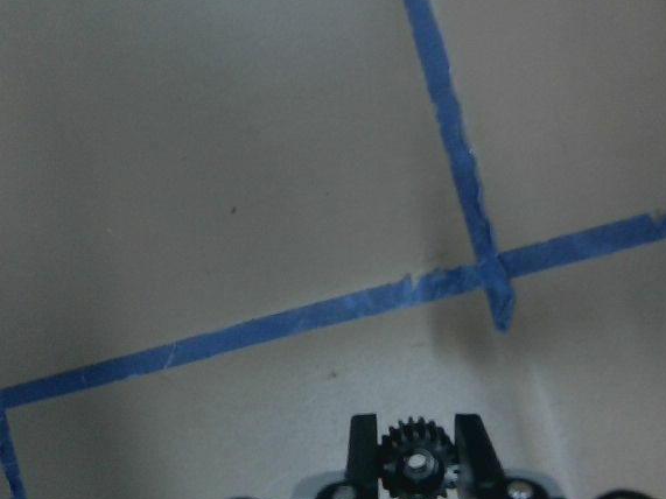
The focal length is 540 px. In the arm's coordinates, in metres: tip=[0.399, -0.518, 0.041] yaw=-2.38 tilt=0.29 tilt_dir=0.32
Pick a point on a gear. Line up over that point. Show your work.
Gear: pixel (418, 454)
Going straight down, the gripper lands at: (416, 451)
Error right in the picture ≈ 0.001 m
Error up in the picture ≈ 0.001 m
Picture right, in the arm's axes = (cos(yaw), sin(yaw)) = (cos(-2.38), sin(-2.38)) = (-0.724, -0.690)
Picture up, in the arm's axes = (-sin(yaw), cos(yaw)) = (0.690, -0.724)
Move = error right × picture right + error up × picture up = 0.001 × (-0.724, -0.690) + 0.001 × (0.690, -0.724) = (0.000, -0.001) m
New position = tip + move = (0.399, -0.518) + (0.000, -0.001) = (0.399, -0.519) m
Length of the move = √(0.000² + (-0.001)²) = 0.001 m
Lined up before the move (within 0.02 m)? 0.001 < 0.02, so yes
